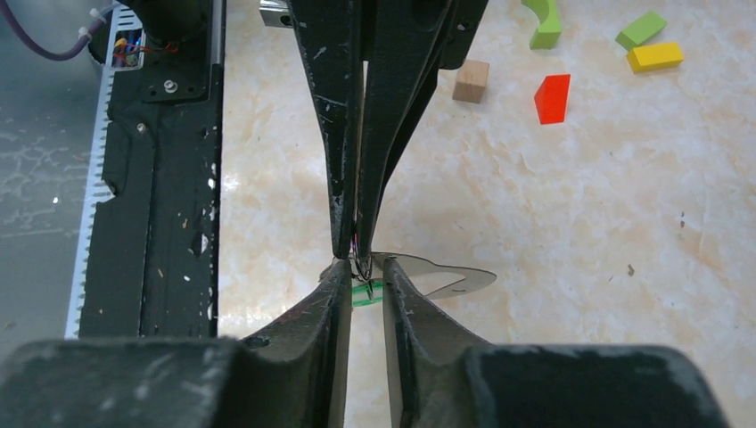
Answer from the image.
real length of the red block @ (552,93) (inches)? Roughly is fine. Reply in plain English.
The longest measurement of the red block @ (552,93) is around 2 in.
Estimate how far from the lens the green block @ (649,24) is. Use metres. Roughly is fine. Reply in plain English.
The distance from the camera to the green block @ (649,24) is 0.43 m.
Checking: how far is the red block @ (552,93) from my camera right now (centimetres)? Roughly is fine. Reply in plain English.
The red block @ (552,93) sits 39 cm from the camera.
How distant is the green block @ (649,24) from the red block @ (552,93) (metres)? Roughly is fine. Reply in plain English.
The segment joining the red block @ (552,93) and the green block @ (649,24) has a length of 0.16 m.
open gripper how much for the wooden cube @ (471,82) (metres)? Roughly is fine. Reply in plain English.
The true width of the wooden cube @ (471,82) is 0.03 m.
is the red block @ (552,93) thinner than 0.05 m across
yep
